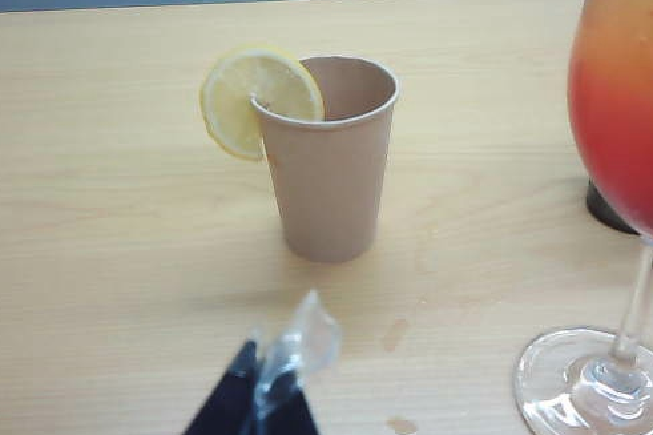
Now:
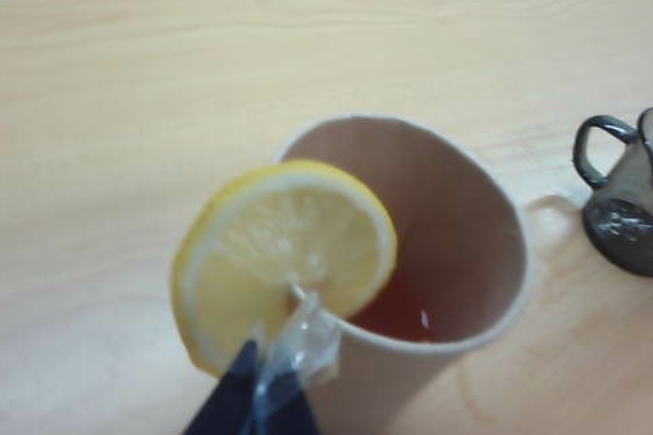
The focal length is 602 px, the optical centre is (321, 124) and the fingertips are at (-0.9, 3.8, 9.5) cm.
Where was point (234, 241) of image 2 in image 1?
[229, 76]
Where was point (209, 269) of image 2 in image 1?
[217, 87]
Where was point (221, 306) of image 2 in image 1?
[221, 105]
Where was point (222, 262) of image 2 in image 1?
[224, 85]
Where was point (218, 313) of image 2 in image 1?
[223, 111]
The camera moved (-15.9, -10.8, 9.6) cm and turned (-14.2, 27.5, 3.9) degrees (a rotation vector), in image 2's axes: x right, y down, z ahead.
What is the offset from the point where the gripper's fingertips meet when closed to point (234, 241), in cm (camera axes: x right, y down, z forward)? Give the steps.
In image 1: (229, 76)
Lens distortion: small
Corrected for the turn = (229, 76) rotated by (14.2, -27.5, -3.9) degrees = (-149, -94)
Parallax in x = -149 - 234 = -383 px
Pixels from centre = -149 - 321 = -470 px
Depth = (focal length × move right - pixels from centre × move ahead) / parallax = (602 × (-15.9) - (-470) × 9.6) / (-383) = (-9571.8 - (-4512)) / (-383) = -5059.8 / (-383) = 13.2 cm
Right of the camera = (x - centre x) × depth / focal length = (234 - 321) × 13.2 / 602 = -1.9 cm
Down from the camera = (y - centre y) × depth / focal length = (241 - 124) × 13.2 / 602 = 2.6 cm
From the fingertips = (right, down, depth) - fingertips = (-1.9, 2.6, 13.2) - (-0.9, 3.8, 9.5) = (-1.0, -1.2, 3.7) cm
Is that point where the fingertips would close? no
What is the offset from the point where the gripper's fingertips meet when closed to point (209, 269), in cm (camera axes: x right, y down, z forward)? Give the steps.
In image 1: (217, 87)
Lens distortion: small
Corrected for the turn = (217, 87) rotated by (14.2, -27.5, -3.9) degrees = (-166, -79)
Parallax in x = -166 - 209 = -375 px
Pixels from centre = -166 - 321 = -487 px
Depth = (focal length × move right - pixels from centre × move ahead) / parallax = (602 × (-15.9) - (-487) × 9.6) / (-375) = (-9571.8 - (-4675.2)) / (-375) = -4896.6 / (-375) = 13.1 cm
Right of the camera = (x - centre x) × depth / focal length = (209 - 321) × 13.1 / 602 = -2.4 cm
Down from the camera = (y - centre y) × depth / focal length = (269 - 124) × 13.1 / 602 = 3.2 cm
From the fingertips = (right, down, depth) - fingertips = (-2.4, 3.2, 13.1) - (-0.9, 3.8, 9.5) = (-1.5, -0.6, 3.6) cm
Is that point where the fingertips would close? no
